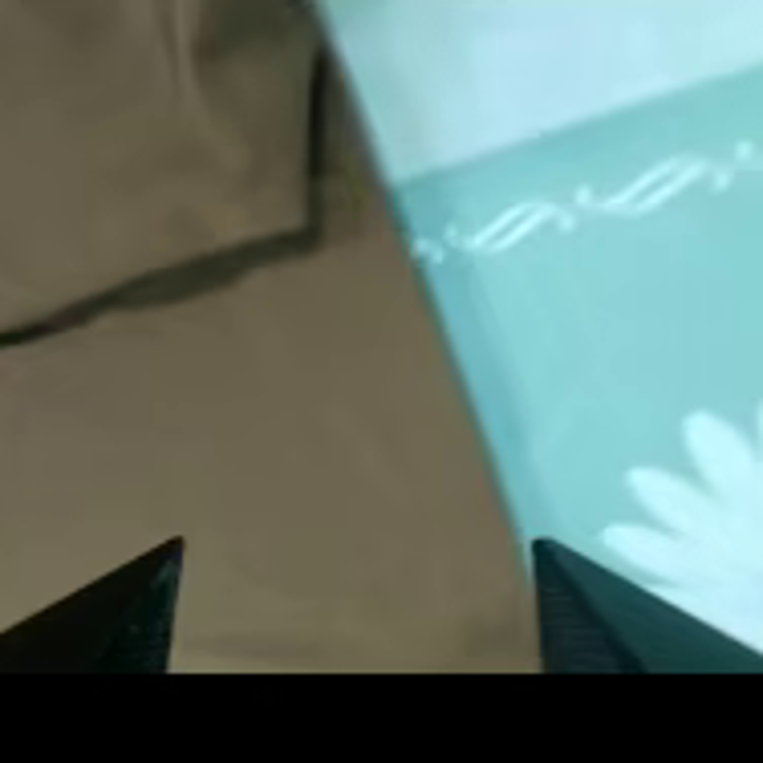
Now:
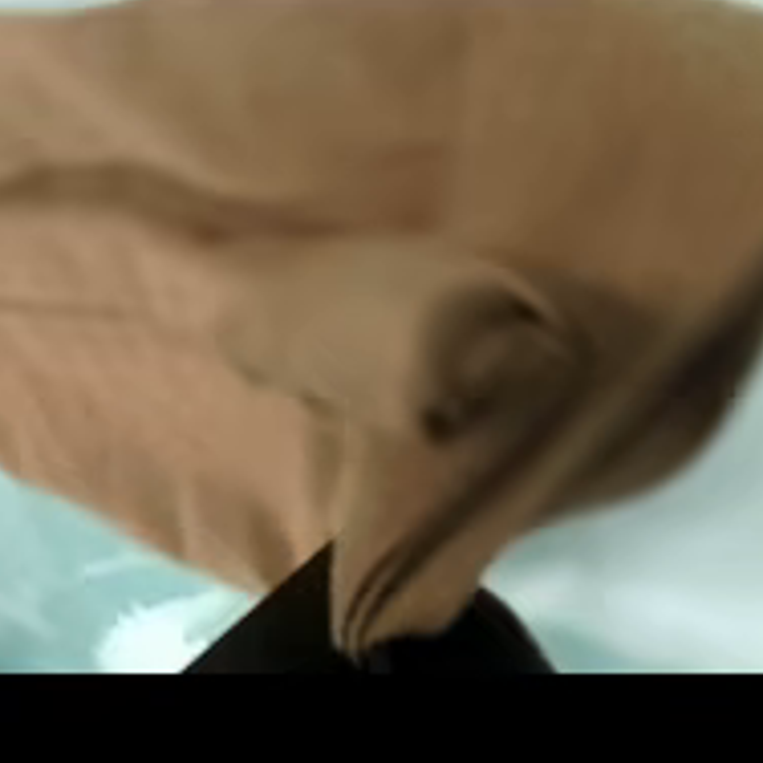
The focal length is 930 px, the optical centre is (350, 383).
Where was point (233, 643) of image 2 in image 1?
on the gripper
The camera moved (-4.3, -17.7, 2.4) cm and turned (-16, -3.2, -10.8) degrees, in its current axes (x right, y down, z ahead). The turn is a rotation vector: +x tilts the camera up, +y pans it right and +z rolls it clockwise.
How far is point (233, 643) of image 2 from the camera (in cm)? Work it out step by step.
Same point in image 1: it moves with the camera, so can't triangulate
Depth ≈ 14.1 cm
